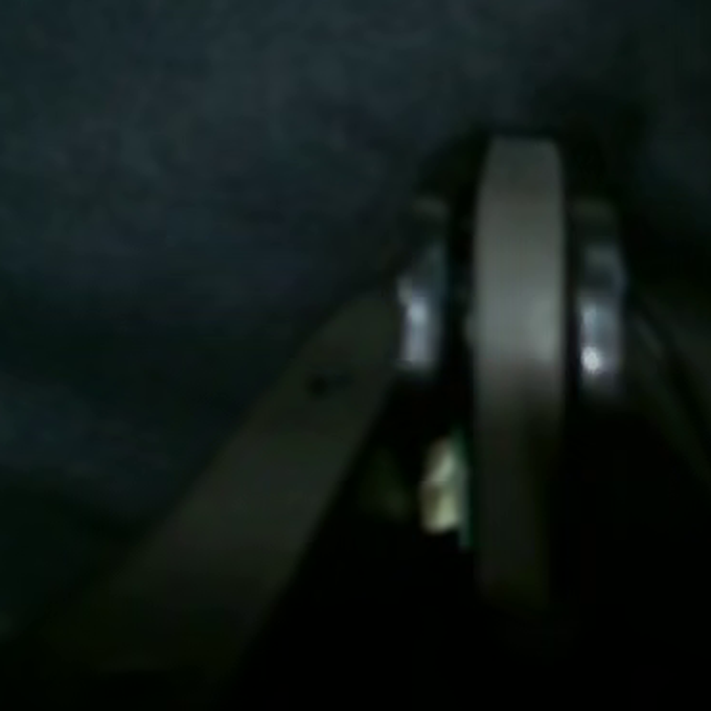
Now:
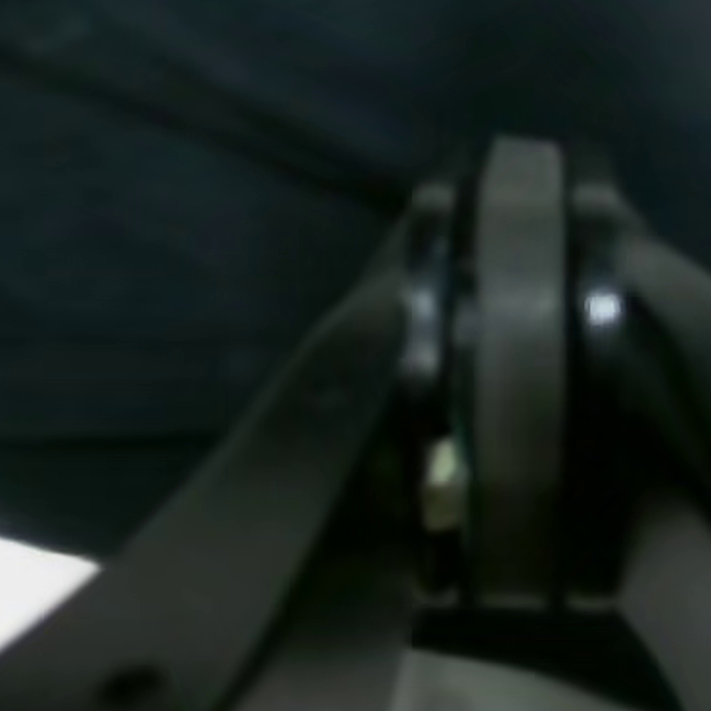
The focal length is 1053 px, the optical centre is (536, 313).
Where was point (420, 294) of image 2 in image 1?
on the gripper
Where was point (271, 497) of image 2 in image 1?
on the gripper
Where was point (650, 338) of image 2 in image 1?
on the gripper
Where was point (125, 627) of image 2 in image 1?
on the gripper
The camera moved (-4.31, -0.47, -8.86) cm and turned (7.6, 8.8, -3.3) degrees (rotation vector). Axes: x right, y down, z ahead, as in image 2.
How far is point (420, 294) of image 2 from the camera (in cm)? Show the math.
Same point in image 1: it moves with the camera, so can't triangulate
Depth ≈ 9.6 cm
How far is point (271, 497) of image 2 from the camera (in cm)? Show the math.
Same point in image 1: it moves with the camera, so can't triangulate
Depth ≈ 7.3 cm
